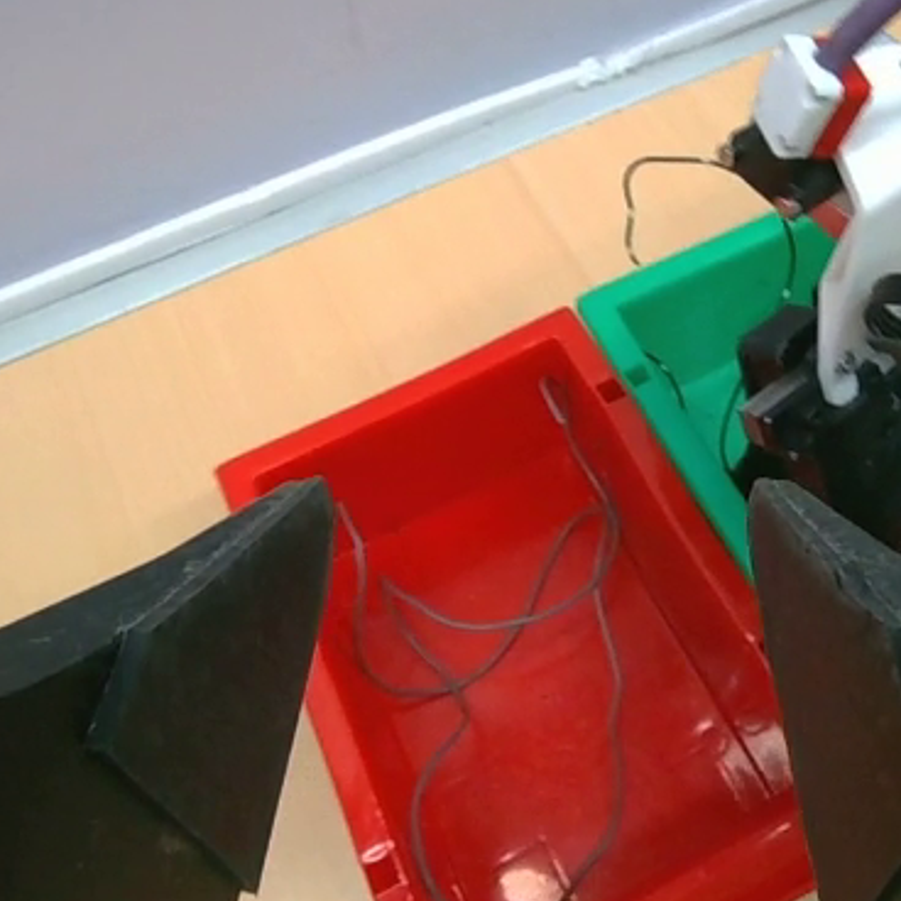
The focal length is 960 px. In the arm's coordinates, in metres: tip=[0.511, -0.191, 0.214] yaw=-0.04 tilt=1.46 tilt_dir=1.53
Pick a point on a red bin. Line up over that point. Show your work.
Red bin: pixel (395, 392)
Where the gripper would land: (582, 758)
Gap right in the picture ≈ -0.053 m
Gap up in the picture ≈ 0.091 m
Picture right, in the arm's axes = (cos(yaw), sin(yaw)) = (cos(-0.04), sin(-0.04)) = (0.999, -0.040)
Picture up, in the arm's axes = (-sin(yaw), cos(yaw)) = (0.040, 0.999)
Move = gap right × picture right + gap up × picture up = -0.053 × (0.999, -0.040) + 0.091 × (0.040, 0.999) = (-0.049, 0.093) m
Goal = tip + move = (0.511, -0.191) + (-0.049, 0.093) = (0.462, -0.098) m
Distance to move = √((-0.049)² + 0.093²) = 0.105 m
Lined up to begin with (within 0.02 m)? 0.105 ≥ 0.02, so no
